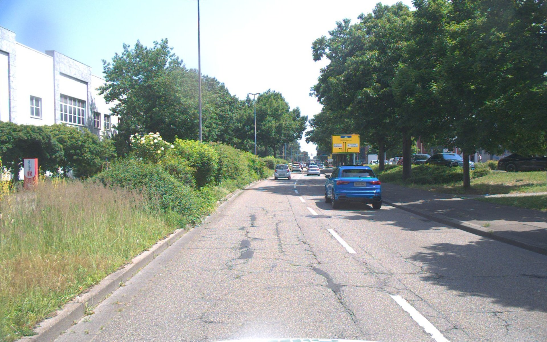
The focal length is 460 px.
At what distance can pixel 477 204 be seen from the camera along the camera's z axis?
51.6ft

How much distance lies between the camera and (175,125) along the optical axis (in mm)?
58692

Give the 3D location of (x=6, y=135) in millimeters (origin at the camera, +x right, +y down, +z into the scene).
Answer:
(-19568, -2225, 33202)

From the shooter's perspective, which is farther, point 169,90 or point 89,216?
point 169,90

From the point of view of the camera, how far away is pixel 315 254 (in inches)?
315

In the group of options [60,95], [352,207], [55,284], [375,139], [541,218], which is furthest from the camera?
[60,95]

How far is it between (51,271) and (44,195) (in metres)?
2.80

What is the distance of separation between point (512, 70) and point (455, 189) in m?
10.2

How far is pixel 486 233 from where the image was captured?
35.5 feet

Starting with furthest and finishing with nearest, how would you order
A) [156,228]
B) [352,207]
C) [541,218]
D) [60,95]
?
[60,95] > [352,207] > [541,218] > [156,228]

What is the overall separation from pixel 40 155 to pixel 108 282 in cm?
3437

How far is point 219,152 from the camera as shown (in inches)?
976

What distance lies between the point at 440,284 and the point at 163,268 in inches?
153

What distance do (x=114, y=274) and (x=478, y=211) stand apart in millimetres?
11535

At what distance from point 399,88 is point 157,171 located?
13401 mm

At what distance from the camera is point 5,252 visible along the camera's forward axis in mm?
6033

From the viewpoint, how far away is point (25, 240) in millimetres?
6321

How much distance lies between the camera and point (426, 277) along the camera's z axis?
6.46 m

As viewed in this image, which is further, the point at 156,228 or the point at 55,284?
the point at 156,228

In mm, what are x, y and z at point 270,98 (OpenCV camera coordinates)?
(-1219, -10990, 76264)

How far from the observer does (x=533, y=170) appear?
26.5 meters

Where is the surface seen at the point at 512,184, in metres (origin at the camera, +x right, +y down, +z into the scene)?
(11.24, 0.76, 22.01)

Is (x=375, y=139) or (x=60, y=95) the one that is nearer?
(x=375, y=139)
